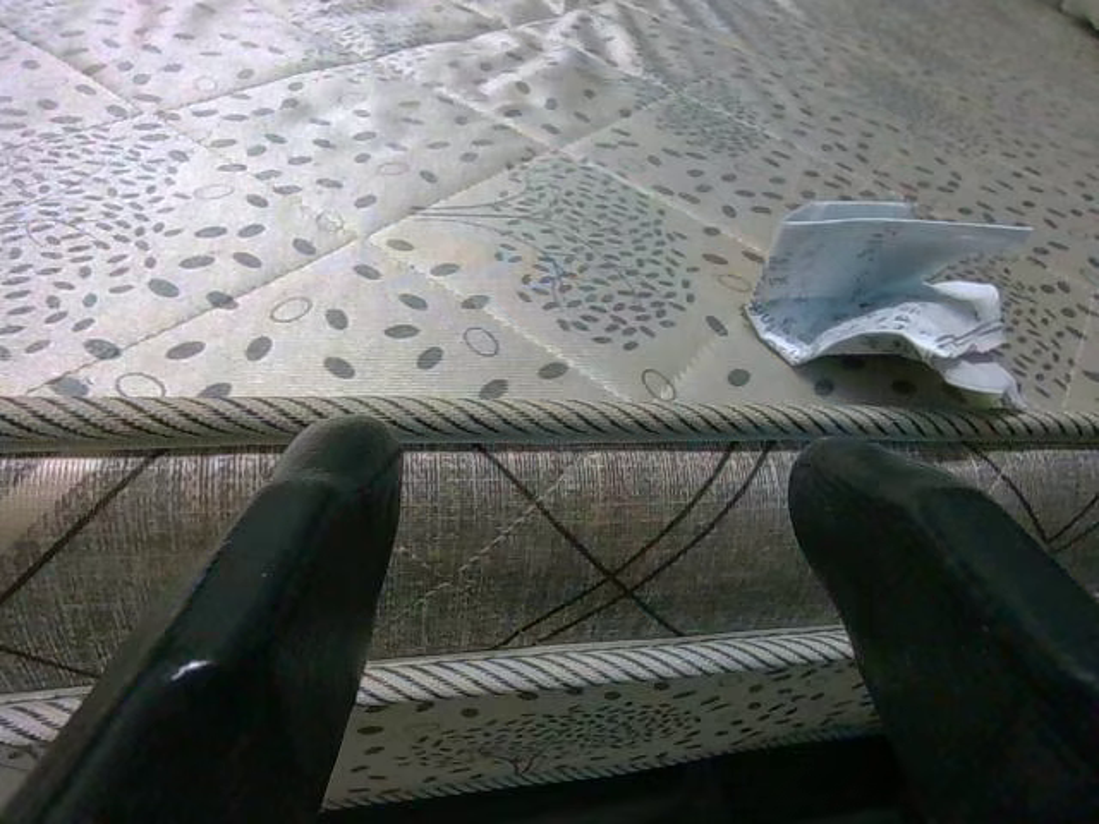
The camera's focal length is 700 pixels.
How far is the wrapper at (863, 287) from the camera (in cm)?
21.9
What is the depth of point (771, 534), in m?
0.191
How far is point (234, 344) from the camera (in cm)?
17.4
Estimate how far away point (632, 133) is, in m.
0.302
